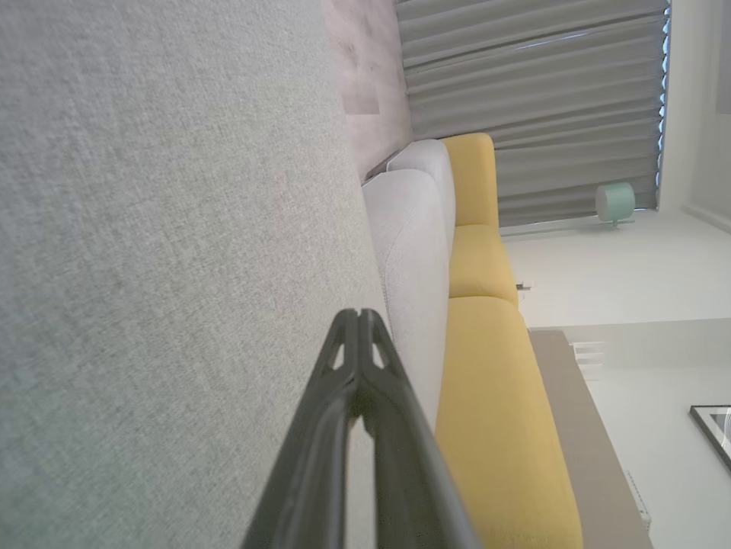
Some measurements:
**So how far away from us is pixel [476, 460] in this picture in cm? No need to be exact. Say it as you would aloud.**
Ninety centimetres

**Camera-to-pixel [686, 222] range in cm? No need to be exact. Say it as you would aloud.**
Two hundred ninety-nine centimetres

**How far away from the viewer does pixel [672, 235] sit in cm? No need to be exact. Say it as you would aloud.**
Two hundred seventy-seven centimetres

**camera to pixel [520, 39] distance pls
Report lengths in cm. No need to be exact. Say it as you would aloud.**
Three hundred eight centimetres

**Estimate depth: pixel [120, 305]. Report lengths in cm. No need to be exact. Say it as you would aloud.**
Twelve centimetres

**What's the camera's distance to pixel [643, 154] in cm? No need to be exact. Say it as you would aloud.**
Three hundred nineteen centimetres

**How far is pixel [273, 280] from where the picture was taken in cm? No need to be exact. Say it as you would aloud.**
Twenty centimetres

